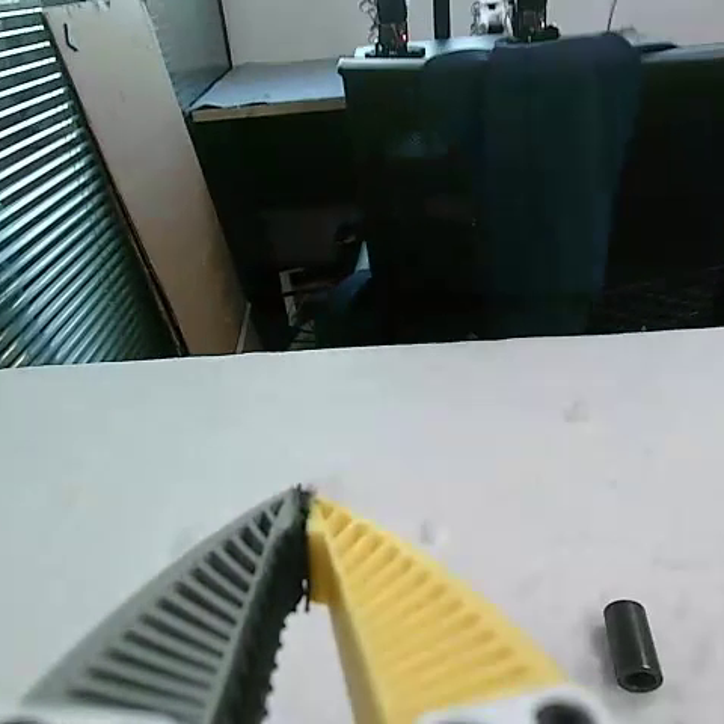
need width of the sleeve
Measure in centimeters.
1.9 cm.
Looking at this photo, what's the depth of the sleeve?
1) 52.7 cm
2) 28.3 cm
2)
